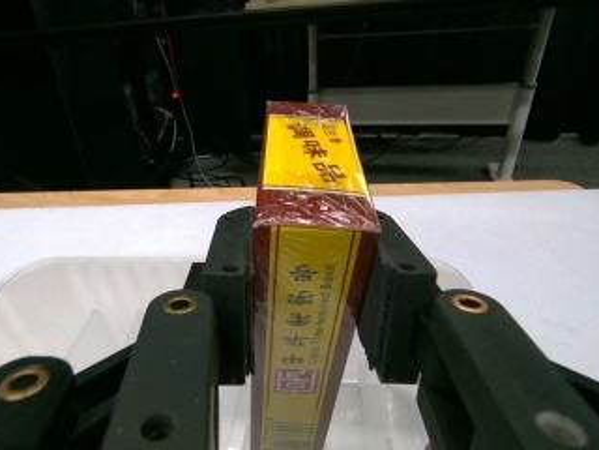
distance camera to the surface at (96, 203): 18 inches
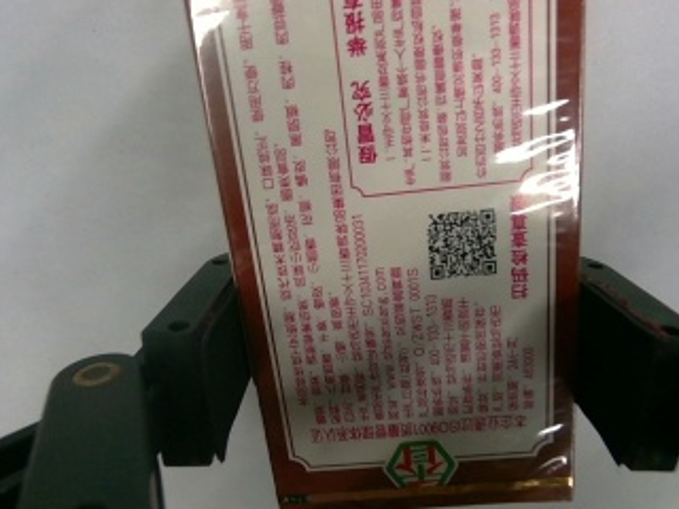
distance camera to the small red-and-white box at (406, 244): 3 inches
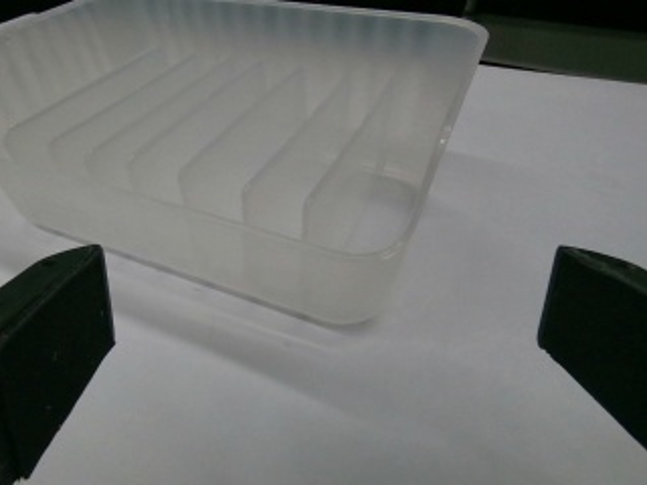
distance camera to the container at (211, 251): 7 inches
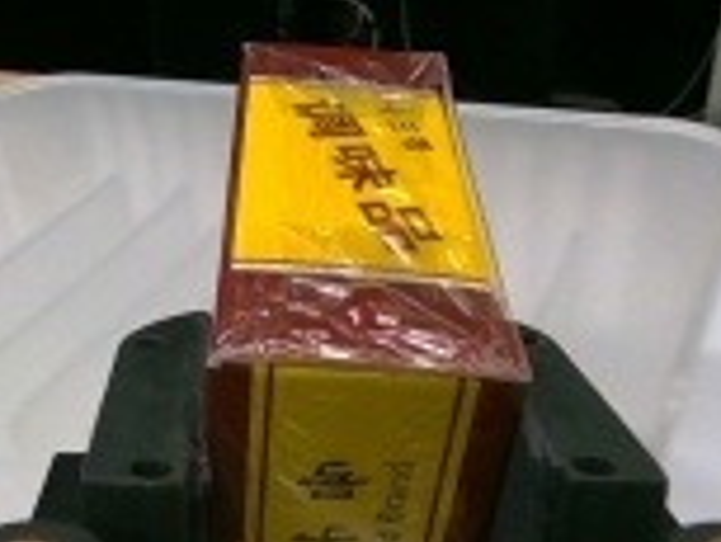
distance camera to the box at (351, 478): 3 inches
